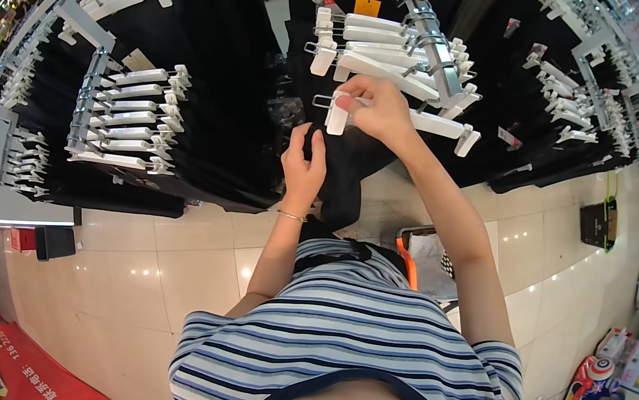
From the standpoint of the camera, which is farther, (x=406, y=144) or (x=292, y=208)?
(x=292, y=208)

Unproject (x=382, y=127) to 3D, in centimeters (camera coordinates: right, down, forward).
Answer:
(6.9, -8.0, 26.0)

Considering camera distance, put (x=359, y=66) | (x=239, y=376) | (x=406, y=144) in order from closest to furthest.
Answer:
(x=239, y=376) → (x=406, y=144) → (x=359, y=66)

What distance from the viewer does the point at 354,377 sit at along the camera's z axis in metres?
0.169

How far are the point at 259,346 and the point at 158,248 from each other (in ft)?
5.596

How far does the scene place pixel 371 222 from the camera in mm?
1516

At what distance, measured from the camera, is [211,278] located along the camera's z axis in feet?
4.827

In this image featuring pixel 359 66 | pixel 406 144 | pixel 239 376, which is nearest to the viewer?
pixel 239 376

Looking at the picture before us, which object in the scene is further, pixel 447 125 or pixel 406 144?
pixel 447 125

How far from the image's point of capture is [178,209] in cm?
140.3

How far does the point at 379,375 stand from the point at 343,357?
3.7cm

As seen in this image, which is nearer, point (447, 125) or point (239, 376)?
point (239, 376)

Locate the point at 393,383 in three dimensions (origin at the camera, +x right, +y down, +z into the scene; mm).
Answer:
(63, 155, 163)

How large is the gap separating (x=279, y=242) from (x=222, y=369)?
230 millimetres

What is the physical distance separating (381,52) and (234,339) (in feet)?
1.422

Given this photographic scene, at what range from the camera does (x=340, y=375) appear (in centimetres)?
17.1

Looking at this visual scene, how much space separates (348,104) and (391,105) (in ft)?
0.192

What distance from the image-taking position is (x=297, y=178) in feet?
1.137

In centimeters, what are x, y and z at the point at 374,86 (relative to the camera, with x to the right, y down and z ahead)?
(6.3, -13.2, 26.4)

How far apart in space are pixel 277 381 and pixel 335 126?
1.002 ft

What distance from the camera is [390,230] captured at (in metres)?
1.514

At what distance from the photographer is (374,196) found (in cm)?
155.9

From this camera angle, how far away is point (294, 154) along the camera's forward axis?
0.336 meters
